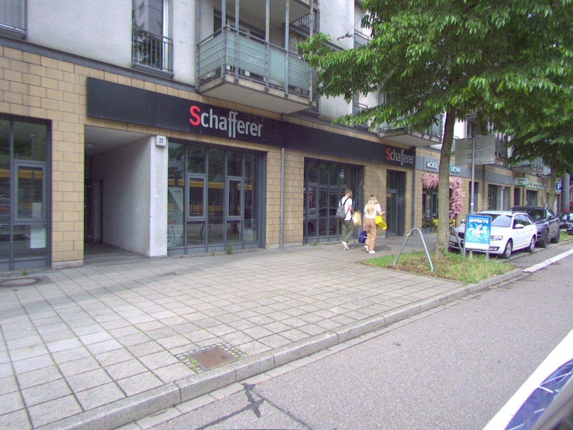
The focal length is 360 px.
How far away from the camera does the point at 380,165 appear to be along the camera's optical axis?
50.5 ft

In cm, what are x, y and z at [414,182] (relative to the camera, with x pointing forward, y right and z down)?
(1750, 611, -152)

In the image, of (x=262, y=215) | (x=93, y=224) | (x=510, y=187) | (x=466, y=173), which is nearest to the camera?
(x=262, y=215)

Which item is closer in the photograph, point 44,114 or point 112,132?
point 44,114

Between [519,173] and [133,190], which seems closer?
[133,190]

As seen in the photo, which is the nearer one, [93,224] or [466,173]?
[93,224]

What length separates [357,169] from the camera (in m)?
15.0

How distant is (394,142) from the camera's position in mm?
16149

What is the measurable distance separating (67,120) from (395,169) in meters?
13.8

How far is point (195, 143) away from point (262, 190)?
270cm

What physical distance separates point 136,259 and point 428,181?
14726mm

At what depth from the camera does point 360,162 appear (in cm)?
1443

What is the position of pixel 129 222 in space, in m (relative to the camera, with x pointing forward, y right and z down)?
(9.57, -4.33, 0.20)

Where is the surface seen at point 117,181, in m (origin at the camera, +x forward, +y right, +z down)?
(10.24, -5.01, -0.97)

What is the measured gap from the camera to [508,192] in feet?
93.9

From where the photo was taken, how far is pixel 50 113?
689 centimetres

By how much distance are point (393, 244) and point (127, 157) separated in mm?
9421

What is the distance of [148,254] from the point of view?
8591 millimetres

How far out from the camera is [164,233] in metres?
8.81

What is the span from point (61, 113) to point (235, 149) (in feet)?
15.4

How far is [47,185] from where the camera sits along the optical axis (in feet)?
23.7

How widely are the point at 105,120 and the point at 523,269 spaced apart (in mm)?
10635

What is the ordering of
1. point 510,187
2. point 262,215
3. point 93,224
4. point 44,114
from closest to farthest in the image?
point 44,114 < point 262,215 < point 93,224 < point 510,187
